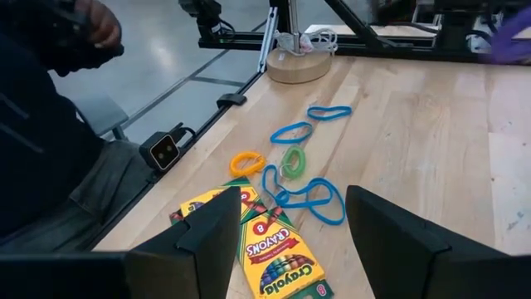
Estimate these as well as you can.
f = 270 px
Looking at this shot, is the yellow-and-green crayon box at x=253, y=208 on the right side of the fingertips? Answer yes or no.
No.
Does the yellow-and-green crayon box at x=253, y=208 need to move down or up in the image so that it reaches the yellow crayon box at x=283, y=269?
Down.
